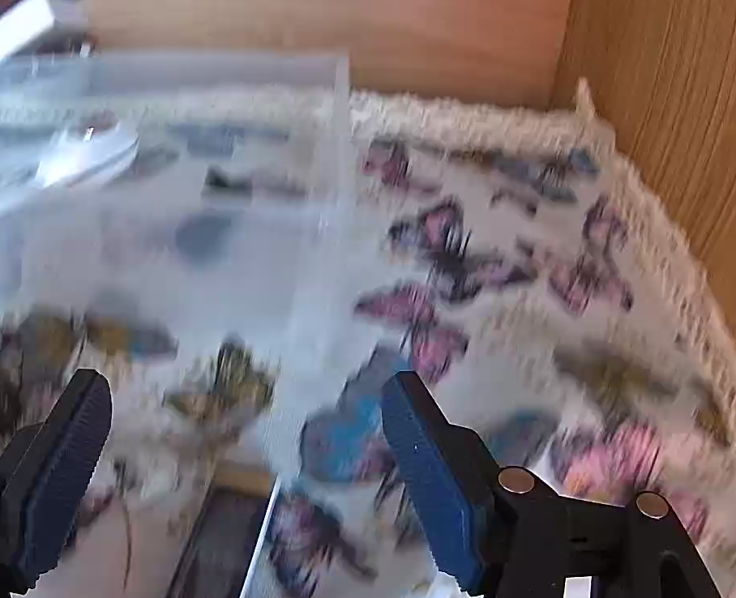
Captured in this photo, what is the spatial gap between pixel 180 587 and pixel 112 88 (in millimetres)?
322

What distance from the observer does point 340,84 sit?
0.786 feet

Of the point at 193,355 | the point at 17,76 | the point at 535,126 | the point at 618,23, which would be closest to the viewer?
the point at 193,355

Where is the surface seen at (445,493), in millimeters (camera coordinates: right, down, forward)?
(15, 33, 82)

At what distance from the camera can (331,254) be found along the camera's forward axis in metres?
0.171

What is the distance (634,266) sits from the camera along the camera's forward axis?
0.284 m

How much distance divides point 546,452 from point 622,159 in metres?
0.218

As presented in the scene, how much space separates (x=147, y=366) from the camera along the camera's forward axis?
188mm

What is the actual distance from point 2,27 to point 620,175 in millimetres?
471

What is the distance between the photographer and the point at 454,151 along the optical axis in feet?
1.147

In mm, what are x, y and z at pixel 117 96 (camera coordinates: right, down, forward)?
(-178, -149, 311)

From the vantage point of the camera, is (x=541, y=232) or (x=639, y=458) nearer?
(x=639, y=458)

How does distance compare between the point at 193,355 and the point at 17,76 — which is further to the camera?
the point at 17,76

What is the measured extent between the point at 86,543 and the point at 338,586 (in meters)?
0.084

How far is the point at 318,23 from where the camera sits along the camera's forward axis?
1.232 ft

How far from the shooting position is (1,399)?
0.526 ft

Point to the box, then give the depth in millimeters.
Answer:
(128, 207), 155 millimeters

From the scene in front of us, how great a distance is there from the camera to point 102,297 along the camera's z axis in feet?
0.630
